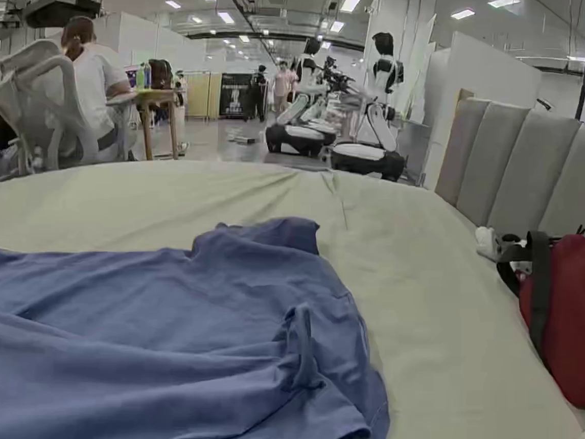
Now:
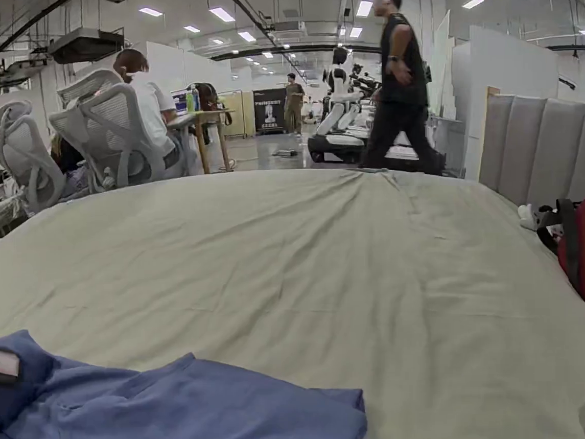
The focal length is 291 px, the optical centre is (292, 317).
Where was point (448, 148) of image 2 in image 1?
[411, 152]
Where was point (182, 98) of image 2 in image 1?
[134, 74]
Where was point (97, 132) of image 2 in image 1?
[32, 108]
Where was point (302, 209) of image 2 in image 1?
[203, 217]
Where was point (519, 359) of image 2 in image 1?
out of view
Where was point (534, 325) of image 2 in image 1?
[471, 419]
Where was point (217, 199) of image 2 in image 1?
[119, 196]
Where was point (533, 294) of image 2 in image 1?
[478, 363]
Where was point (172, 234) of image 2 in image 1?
[50, 245]
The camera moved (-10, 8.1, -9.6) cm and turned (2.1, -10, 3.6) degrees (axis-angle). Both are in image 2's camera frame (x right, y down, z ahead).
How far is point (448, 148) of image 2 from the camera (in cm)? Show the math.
In image 1: (411, 152)
Lens distortion: too large to triangulate
Depth ≈ 268.9 cm
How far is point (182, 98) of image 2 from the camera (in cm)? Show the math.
In image 1: (134, 74)
Lens distortion: too large to triangulate
Depth ≈ 161.3 cm
